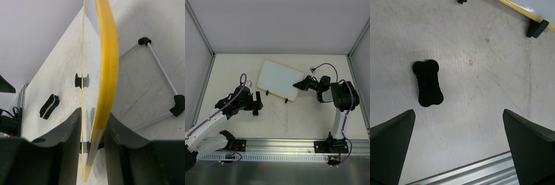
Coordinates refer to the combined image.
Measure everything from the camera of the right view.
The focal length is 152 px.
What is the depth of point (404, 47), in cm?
22.7
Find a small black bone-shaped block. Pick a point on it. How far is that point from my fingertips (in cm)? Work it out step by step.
Where the fingertips would meet: pixel (458, 112), depth ≈ 14.9 cm
Small black bone-shaped block: pixel (428, 83), depth ≈ 23.1 cm
Ahead = object depth − fingertip depth = 23.1 − 14.9 = 8.2 cm
Right of the fingertips ≈ -4.7 cm
Down from the fingertips ≈ -3.4 cm
Total distance = √(ahead² + right² + down²) = √(8.2² + (-4.7)² + (-3.4)²) = 10.0 cm
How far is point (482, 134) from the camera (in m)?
0.307
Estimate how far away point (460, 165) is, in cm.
30.6
